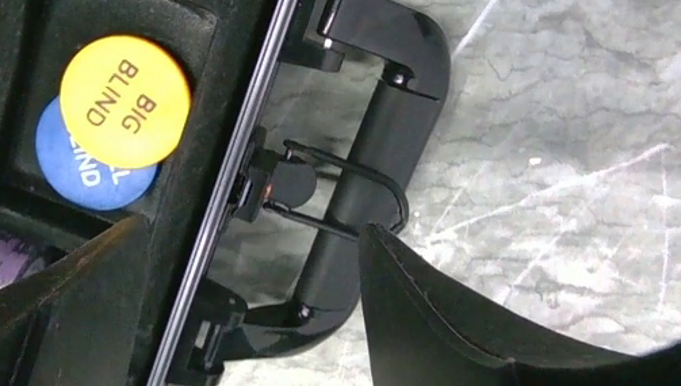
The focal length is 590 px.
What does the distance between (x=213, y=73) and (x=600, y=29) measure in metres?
0.139

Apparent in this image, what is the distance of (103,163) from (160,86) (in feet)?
0.129

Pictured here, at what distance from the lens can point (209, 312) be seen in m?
0.199

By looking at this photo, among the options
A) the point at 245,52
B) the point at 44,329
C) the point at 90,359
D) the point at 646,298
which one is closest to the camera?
the point at 44,329

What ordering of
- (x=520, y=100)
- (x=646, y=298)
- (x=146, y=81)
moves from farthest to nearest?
(x=646, y=298) → (x=520, y=100) → (x=146, y=81)

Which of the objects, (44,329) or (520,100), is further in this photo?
(520,100)

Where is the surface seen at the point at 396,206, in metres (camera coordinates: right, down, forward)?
(0.019, 0.005, 0.213)

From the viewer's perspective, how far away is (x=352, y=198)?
0.687 feet

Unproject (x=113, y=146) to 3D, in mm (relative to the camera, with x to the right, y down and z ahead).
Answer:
(-84, -17, 208)

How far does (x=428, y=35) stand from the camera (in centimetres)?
19.4

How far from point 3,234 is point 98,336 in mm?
128

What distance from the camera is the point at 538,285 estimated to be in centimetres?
24.7

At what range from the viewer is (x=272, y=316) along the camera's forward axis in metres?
0.223

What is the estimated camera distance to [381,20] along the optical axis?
0.181 metres

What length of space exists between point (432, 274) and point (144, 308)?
0.121 m

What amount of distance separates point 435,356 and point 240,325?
0.458 ft

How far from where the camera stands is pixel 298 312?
0.739 feet

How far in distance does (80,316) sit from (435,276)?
6.1cm

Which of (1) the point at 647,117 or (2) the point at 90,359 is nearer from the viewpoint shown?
(2) the point at 90,359

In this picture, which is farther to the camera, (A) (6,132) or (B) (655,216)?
(B) (655,216)

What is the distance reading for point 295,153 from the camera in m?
0.219

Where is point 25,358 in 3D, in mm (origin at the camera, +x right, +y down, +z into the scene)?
(-41, 22, 74)

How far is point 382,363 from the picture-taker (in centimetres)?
11.6
